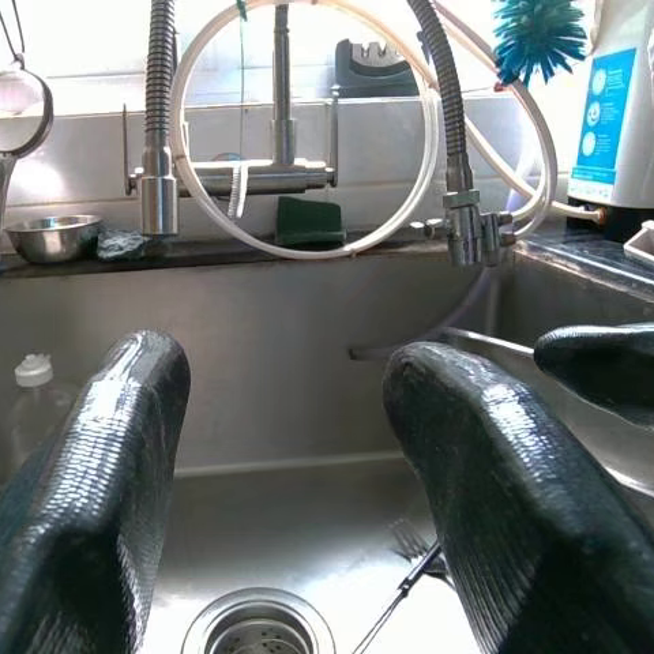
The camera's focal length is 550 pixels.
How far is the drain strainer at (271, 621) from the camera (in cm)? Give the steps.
Physical size: about 9.5 cm
Endpoints: (194, 621), (324, 621)
Size in pixels = 324 - 194 = 130 px
Depth = focal length * physical size / size in pixels = 550 * 9.5 / 130 = 40.2 cm
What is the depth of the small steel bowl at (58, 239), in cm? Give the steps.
Physical size: about 7.2 cm
Endpoints: (12, 243), (96, 236)
Size in pixels = sqrt((96 - 12)^2 + (243 - 236)^2) = 84 px
Depth = focal length * physical size / size in pixels = 550 * 7.2 / 84 = 47.1 cm
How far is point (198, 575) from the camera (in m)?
0.44
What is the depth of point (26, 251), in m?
0.47
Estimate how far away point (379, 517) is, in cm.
48.7
